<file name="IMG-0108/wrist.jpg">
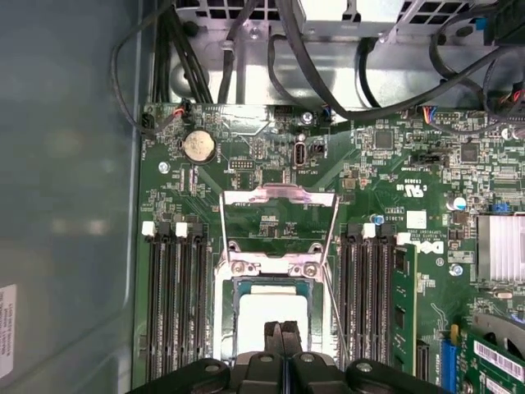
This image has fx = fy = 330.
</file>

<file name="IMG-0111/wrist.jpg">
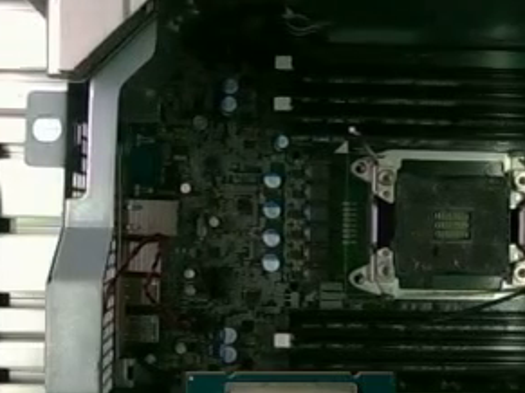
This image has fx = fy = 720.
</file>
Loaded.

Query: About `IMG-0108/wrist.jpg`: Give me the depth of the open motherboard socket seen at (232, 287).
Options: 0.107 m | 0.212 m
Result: 0.212 m
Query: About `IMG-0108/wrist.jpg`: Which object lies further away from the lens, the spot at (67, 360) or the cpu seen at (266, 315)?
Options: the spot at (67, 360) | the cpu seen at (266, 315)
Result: the cpu seen at (266, 315)
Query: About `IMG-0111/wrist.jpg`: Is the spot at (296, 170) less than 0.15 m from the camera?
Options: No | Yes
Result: No
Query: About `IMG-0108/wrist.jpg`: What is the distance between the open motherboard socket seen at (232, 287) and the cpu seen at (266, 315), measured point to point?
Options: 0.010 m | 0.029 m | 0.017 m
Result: 0.029 m
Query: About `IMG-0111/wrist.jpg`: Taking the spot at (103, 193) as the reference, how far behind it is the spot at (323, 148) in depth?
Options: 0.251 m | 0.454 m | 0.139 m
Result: 0.139 m
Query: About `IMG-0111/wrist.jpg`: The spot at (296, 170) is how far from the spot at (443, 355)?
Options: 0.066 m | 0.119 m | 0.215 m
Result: 0.119 m
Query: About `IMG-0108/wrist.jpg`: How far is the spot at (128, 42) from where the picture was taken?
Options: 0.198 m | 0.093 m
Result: 0.198 m
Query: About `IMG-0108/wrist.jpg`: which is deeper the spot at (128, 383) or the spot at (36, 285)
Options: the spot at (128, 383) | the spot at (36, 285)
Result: the spot at (128, 383)
